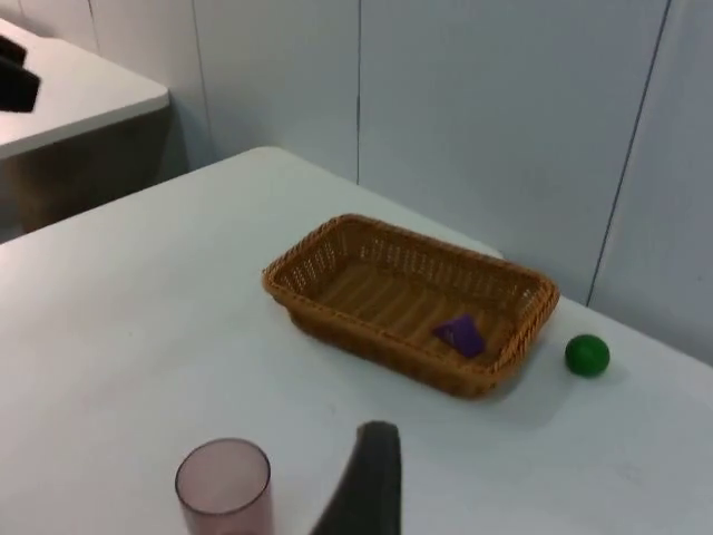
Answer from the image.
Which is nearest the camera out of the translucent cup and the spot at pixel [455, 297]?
the translucent cup
